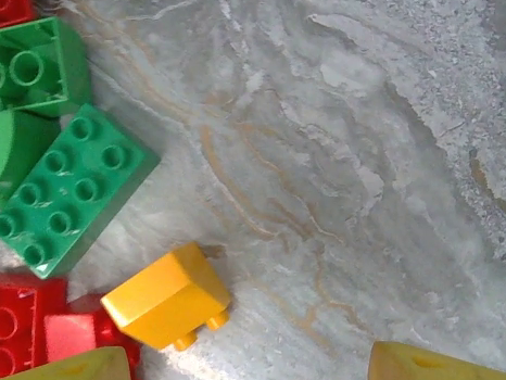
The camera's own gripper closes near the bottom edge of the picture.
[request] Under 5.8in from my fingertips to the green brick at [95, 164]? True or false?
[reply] true
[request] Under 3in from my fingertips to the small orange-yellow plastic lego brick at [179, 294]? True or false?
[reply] true
